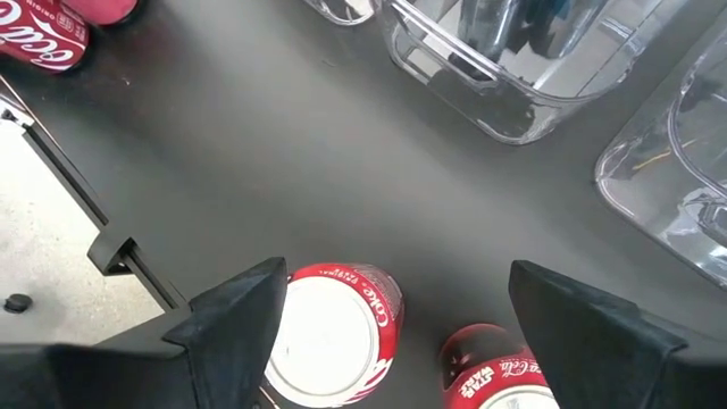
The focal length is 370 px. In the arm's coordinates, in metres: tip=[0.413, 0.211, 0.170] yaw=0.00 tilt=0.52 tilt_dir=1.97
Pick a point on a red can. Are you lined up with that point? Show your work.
Red can: pixel (331, 334)
Spot straight below the gripper: (429, 259)
Gap right in the image ~ -0.037 m
Gap up in the image ~ -0.031 m
Image right, in the arm's axes = (cos(yaw), sin(yaw)) = (cos(0.00), sin(0.00)) = (1.000, 0.000)
Image up, in the arm's axes = (-sin(yaw), cos(yaw)) = (0.000, 1.000)
Move = gap right * image right + gap up * image up = -0.037 * (1.000, 0.000) + (-0.031) * (0.000, 1.000) = (-0.037, -0.031) m
Goal = tip + move = (0.413, 0.211) + (-0.037, -0.031) = (0.376, 0.180) m
Length of the move = sqrt((-0.037)**2 + (-0.031)**2) = 0.048 m
Lined up (within 0.02 m)? 0.048 >= 0.02, so no
